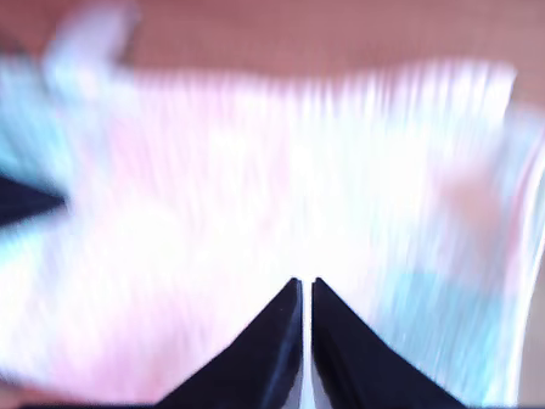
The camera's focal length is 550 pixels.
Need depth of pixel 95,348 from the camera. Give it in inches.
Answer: Roughly 8.5 inches
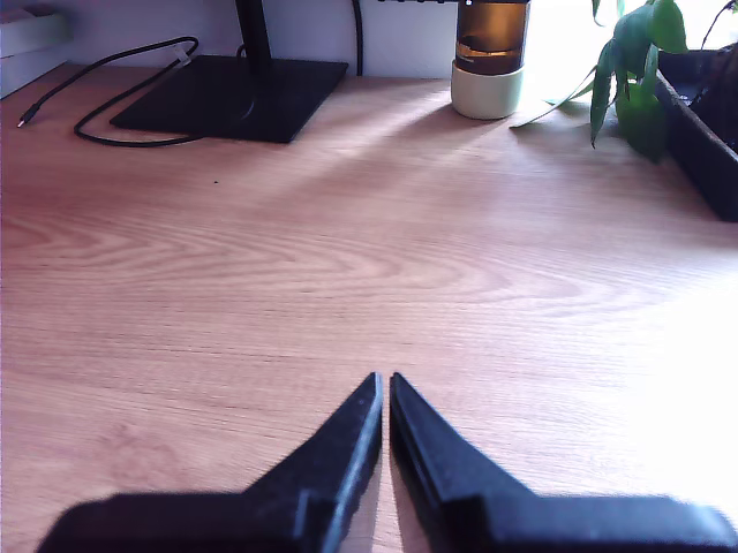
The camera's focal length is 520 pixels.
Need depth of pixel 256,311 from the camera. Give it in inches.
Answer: Roughly 11.3 inches
